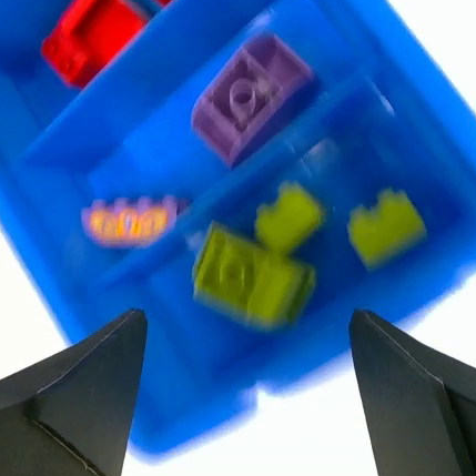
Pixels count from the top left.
On the horizontal interval spanning the centers of the purple brick @ [243, 109] and the yellow-green lego @ [382, 231], which end, left or right, is the purple brick @ [243, 109] at? Answer: Left.
In a frame centered on the purple brick @ [243, 109] with image x pointing right, is the x coordinate of the red lego @ [100, 20] negative or positive? Answer: Negative.
If y counts upward from the bottom of the image, does min(y of the purple brick @ [243, 109], y of the red lego @ [100, 20]) equal the y of the purple brick @ [243, 109]? Answer: Yes.
Zoomed in at the bottom of this image and scrolling up, which of the yellow-green lego @ [382, 231] or the purple brick @ [243, 109] comes into view first? Answer: The yellow-green lego.
If someone who confuses left with right were asked to point at the object on the left here, which would they point at, the yellow-green lego @ [382, 231] or the red lego @ [100, 20]? Answer: The yellow-green lego.
To tow the blue tray @ [46, 148] toward the nearer side edge of the picture, do you pull it right? Answer: No.
